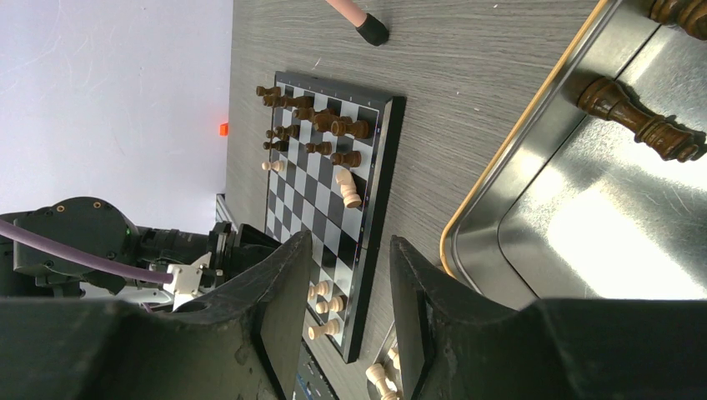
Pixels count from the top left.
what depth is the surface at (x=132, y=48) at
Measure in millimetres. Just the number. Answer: 737
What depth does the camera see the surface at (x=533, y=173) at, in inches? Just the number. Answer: 8.1
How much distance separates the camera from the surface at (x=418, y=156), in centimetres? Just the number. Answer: 29.7
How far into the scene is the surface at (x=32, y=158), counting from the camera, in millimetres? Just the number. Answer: 728
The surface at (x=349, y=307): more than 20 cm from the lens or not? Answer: Yes
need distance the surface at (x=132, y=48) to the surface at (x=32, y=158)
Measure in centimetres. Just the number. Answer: 30.2
